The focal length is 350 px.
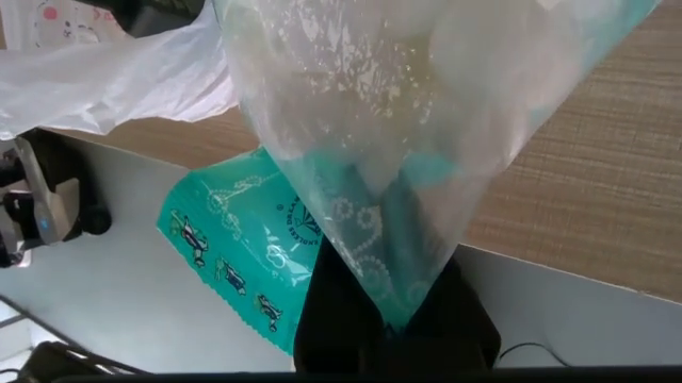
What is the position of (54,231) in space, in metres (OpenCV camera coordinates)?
(-1.154, 0.166, 1.396)

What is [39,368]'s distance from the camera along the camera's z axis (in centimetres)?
48.8

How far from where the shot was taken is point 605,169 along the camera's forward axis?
24.1 cm

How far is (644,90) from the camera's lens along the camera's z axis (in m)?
0.23

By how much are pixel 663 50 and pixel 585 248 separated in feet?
0.46

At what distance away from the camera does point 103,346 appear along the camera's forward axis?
179.7cm

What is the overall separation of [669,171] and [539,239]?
0.09 m

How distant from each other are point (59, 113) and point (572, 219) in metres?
0.36

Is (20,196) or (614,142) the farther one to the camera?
(20,196)

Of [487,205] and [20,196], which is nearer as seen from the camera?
[487,205]

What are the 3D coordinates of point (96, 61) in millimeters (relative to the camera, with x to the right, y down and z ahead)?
(-157, -84, 223)

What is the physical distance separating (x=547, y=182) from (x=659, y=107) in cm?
7.9

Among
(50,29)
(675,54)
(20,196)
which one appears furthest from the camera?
(20,196)

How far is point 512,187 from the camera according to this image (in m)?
0.27

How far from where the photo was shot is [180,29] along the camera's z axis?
238 mm

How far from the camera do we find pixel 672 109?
0.22 m

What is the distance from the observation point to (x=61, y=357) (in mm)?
501

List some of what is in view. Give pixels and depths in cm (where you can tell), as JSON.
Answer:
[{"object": "white shopping bag", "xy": [116, 73], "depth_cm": 22.9}, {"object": "packet", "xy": [405, 138]}]
